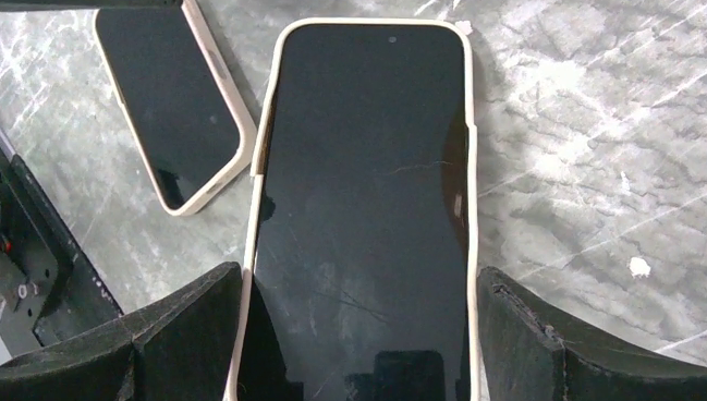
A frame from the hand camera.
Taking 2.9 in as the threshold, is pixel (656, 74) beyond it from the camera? Yes
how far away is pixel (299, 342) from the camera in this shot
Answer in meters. Roughly 0.142 m
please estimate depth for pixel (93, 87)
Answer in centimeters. Roughly 33.1 cm
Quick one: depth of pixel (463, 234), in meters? Roughly 0.149 m
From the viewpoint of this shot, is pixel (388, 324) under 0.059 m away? No
